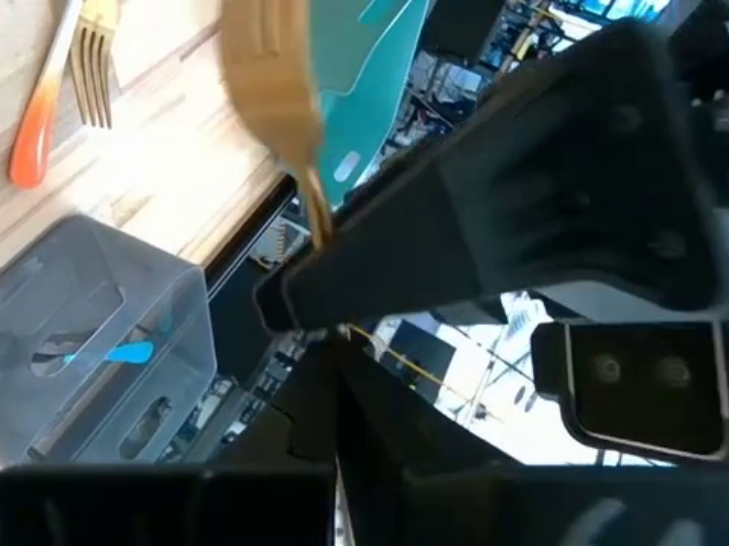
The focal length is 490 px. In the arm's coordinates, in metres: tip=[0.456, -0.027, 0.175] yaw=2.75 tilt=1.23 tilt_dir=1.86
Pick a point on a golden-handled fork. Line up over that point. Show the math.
Golden-handled fork: pixel (87, 61)
Going straight down, the gripper lands: left of the image
Gap right in the image ≈ 0.088 m
Gap up in the image ≈ -0.071 m
Image right, in the arm's axes = (cos(yaw), sin(yaw)) = (cos(2.75), sin(2.75)) = (-0.924, 0.382)
Image up, in the arm's axes = (-sin(yaw), cos(yaw)) = (-0.382, -0.924)
Move = gap right × image right + gap up × image up = 0.088 × (-0.924, 0.382) + (-0.071) × (-0.382, -0.924) = (-0.054, 0.099) m
New position = tip + move = (0.456, -0.027) + (-0.054, 0.099) = (0.402, 0.072) m
Distance to move = √((-0.054)² + 0.099²) = 0.113 m
Lined up before moving (within 0.02 m)? 0.113 ≥ 0.02, so no
